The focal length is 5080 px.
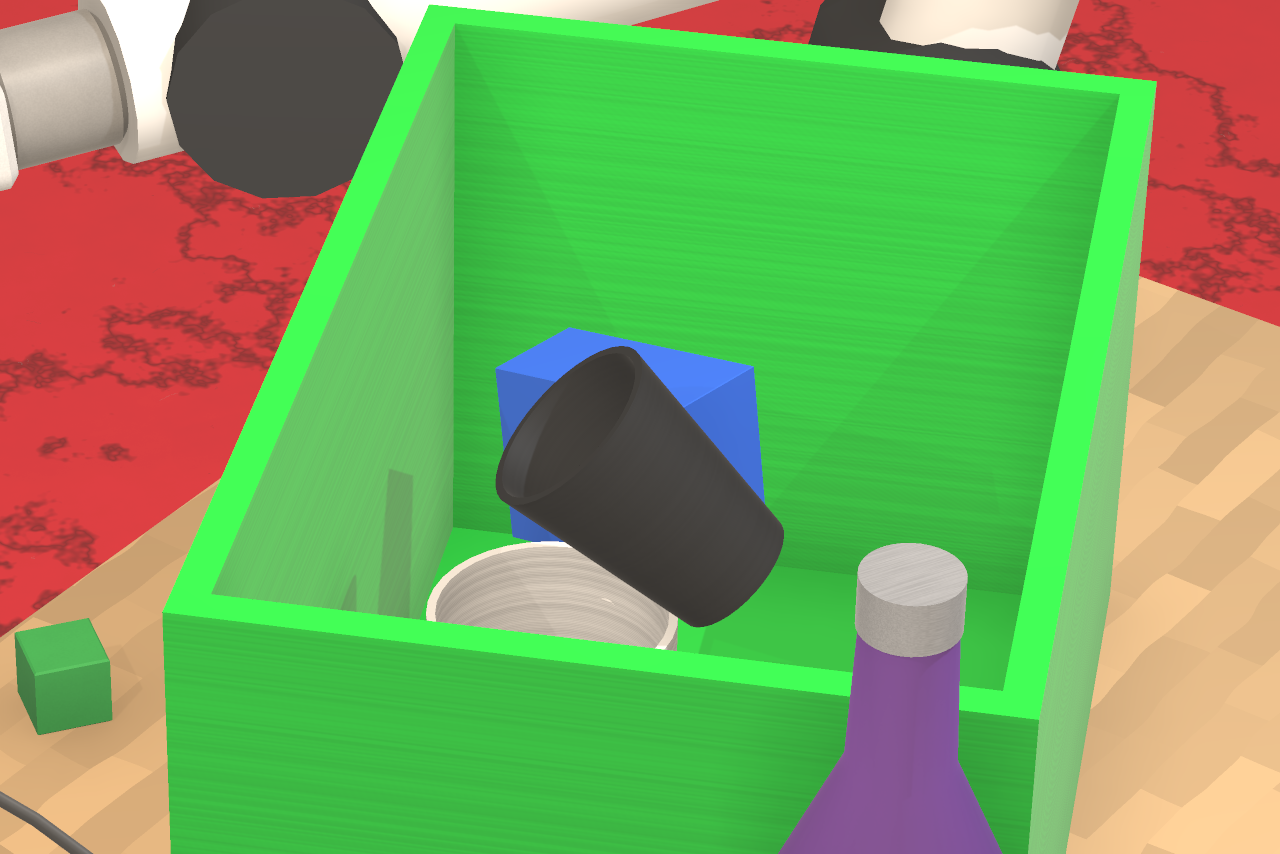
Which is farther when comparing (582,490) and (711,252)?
(711,252)

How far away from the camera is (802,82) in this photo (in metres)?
1.789

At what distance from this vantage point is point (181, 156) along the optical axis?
3741 millimetres

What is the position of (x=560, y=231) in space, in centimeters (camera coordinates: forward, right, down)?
(184.0, -2.9, -7.1)

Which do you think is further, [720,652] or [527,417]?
[720,652]

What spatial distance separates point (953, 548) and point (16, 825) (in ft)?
1.200

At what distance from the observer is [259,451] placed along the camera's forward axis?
157.1cm

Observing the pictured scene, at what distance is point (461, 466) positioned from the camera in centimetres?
190.5

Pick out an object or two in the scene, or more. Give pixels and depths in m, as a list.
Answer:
- cup (640,489): 1.627 m

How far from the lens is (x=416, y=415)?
71.47 inches

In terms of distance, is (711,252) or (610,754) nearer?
(610,754)

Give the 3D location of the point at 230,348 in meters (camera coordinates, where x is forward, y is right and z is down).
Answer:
(3.524, -0.284, -0.054)

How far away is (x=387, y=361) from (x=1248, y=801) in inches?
13.49

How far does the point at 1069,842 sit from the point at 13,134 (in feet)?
1.621

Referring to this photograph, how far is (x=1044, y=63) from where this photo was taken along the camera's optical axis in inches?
76.78

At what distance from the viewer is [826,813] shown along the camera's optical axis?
4.657ft

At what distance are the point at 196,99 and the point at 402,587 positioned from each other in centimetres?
23.4

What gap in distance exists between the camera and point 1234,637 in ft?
6.161
